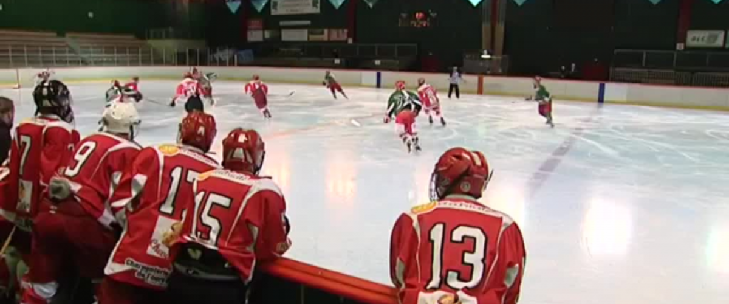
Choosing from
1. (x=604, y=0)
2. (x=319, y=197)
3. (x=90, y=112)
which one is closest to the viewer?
(x=319, y=197)

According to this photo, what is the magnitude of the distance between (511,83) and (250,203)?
17.1 m

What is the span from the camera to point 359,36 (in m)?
26.4

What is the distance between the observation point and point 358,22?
2636cm

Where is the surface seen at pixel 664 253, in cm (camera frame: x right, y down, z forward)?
(206, 69, 409)

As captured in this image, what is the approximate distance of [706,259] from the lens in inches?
157

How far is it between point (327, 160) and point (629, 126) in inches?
270

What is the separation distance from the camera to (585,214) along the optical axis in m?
5.00

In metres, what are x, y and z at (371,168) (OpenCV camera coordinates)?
(0.08, 0.19, 6.86)

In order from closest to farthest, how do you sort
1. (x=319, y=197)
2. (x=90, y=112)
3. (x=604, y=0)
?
(x=319, y=197), (x=90, y=112), (x=604, y=0)

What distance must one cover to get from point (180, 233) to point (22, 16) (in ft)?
92.8

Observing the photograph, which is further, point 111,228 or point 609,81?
point 609,81

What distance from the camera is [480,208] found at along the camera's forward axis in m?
1.58

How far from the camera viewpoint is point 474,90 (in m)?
18.9

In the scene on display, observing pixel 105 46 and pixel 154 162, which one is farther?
pixel 105 46

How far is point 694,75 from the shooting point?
61.3 feet

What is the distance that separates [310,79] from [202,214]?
2073 cm

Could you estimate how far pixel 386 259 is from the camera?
381cm

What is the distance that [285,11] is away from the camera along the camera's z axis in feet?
92.6

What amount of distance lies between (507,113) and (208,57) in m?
19.3

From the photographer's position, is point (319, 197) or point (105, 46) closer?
point (319, 197)

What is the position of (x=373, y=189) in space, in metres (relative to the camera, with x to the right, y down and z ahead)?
(0.09, 0.36, 5.78)

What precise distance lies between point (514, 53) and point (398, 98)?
15.5 meters
